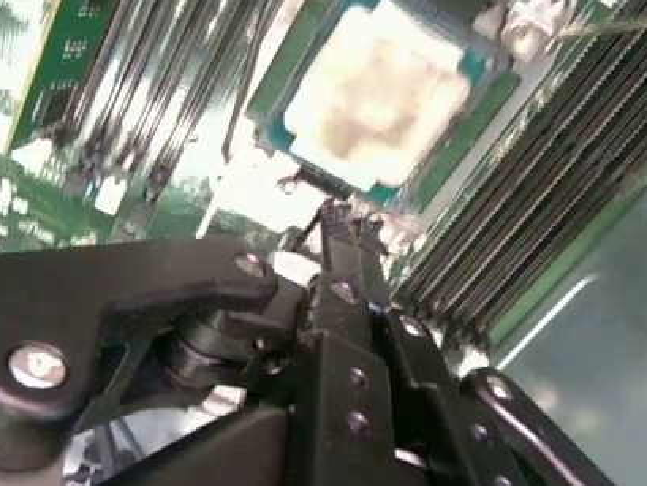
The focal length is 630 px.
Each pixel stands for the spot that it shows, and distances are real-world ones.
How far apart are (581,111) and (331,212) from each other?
8.5cm

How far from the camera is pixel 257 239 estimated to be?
21.4 cm

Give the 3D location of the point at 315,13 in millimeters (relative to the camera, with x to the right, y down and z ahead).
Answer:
(-2, -63, 177)

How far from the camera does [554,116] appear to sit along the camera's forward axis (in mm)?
194

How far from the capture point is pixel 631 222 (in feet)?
0.685

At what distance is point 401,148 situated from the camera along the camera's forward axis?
0.190 meters

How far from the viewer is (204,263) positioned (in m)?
0.107

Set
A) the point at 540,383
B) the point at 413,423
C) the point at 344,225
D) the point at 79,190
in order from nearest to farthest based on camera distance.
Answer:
the point at 413,423, the point at 344,225, the point at 79,190, the point at 540,383

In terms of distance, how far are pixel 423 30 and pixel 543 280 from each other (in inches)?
3.84

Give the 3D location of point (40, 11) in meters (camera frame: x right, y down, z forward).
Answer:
(-0.079, -0.065, 0.176)

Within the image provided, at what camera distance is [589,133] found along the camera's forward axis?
0.196 meters

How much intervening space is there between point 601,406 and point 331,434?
0.136 metres

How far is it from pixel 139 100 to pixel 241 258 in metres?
0.092

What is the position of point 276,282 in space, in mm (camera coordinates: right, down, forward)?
(-9, 8, 118)

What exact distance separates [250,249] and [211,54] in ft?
0.278

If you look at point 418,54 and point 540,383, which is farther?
point 540,383

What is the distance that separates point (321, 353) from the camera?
0.306 feet

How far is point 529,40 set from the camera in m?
0.180

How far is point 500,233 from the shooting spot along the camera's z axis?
0.692ft

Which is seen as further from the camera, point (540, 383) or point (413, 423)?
point (540, 383)

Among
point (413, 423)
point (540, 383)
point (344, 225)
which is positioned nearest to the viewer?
point (413, 423)

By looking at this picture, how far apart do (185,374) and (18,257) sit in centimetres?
3.6

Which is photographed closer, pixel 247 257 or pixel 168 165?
pixel 247 257
